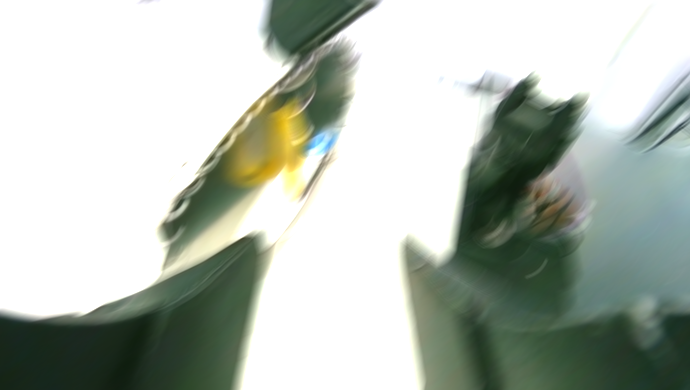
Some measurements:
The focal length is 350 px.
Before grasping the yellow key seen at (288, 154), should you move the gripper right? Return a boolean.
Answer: false
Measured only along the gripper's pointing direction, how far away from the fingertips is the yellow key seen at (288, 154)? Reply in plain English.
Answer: About 1.2 inches, forward only.
